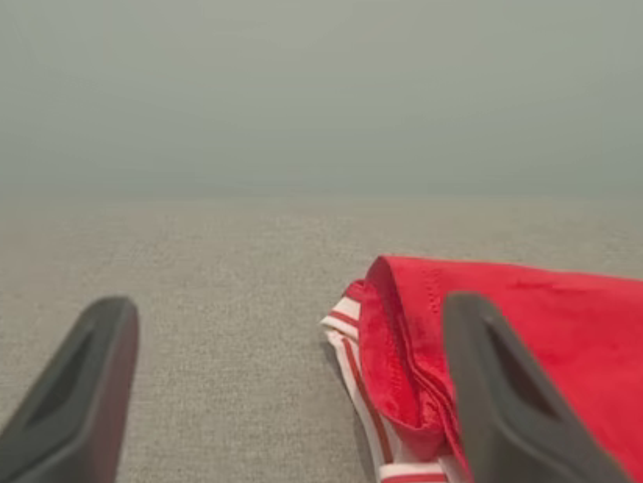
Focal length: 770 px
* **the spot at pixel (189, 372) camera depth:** 337 millimetres.
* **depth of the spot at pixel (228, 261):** 437 millimetres.
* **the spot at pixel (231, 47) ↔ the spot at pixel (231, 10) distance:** 37 millimetres.
